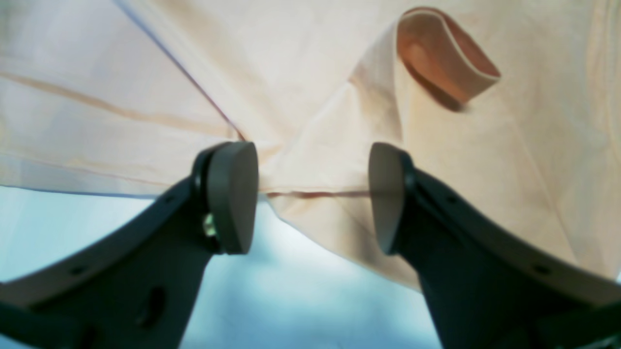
Operator: How far away does point column 14, row 87 sit from the point where this was shot?
A. 54 millimetres
B. 206 millimetres
C. 405 millimetres
D. 105 millimetres
Robot: B.
Operator: How far away does point column 149, row 217 sit from the point where this was shot?
A. 68 millimetres
B. 139 millimetres
Robot: A.
Operator: How far away does point column 277, row 160 sit from the point where this was shot?
A. 182 millimetres
B. 304 millimetres
Robot: A.
